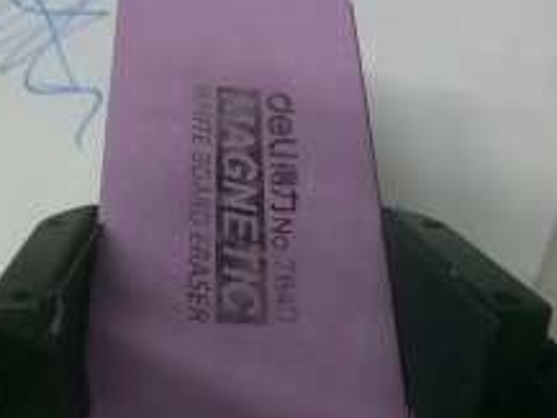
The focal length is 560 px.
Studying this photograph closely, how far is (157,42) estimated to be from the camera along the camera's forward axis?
0.350 ft

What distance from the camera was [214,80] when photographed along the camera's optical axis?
101mm

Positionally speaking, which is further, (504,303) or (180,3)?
(180,3)

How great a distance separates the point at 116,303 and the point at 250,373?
0.02 metres

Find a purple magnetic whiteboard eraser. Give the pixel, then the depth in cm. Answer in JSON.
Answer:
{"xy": [242, 260], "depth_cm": 8.7}

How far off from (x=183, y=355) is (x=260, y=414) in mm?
14

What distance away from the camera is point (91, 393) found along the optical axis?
3.07 inches

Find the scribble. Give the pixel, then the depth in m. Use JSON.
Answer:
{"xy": [34, 34], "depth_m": 0.233}

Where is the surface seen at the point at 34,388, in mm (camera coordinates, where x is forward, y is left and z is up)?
(66, 31, -23)

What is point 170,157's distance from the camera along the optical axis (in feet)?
0.31

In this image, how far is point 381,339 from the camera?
0.282ft

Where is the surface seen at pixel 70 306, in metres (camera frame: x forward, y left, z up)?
(0.072, 0.028, -0.013)

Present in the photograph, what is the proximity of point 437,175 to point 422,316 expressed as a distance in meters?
0.09

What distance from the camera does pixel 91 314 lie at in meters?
0.08

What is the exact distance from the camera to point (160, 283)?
0.277 ft

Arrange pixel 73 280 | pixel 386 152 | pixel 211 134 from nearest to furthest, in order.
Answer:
pixel 73 280 < pixel 211 134 < pixel 386 152

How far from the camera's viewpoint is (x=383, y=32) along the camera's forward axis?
193mm

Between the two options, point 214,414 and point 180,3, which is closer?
point 214,414

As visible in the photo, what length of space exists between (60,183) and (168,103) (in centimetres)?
11.0
